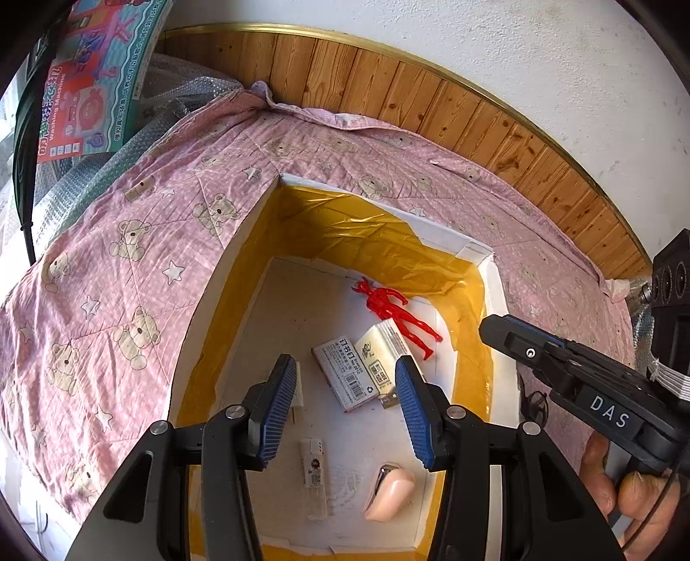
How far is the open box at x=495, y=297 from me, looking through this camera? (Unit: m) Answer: 0.212 m
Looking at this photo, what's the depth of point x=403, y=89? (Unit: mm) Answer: 421 mm
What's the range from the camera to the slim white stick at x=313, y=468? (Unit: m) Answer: 0.193 m
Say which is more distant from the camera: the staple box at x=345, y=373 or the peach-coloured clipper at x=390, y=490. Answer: the staple box
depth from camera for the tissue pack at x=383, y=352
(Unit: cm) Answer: 22.3 cm
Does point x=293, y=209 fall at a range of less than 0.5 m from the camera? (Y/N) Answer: Y
